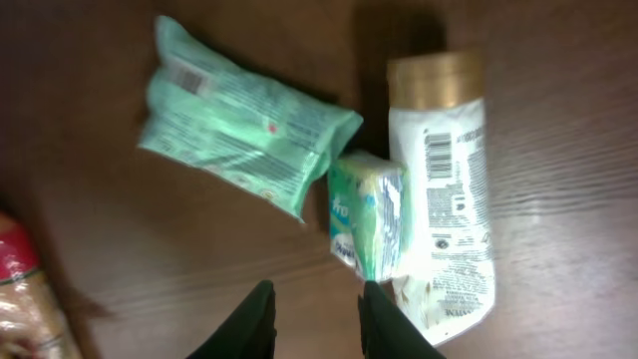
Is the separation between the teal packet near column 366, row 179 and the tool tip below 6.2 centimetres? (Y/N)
N
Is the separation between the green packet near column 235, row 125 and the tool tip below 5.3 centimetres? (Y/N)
N
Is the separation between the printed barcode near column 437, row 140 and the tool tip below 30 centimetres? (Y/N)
Y
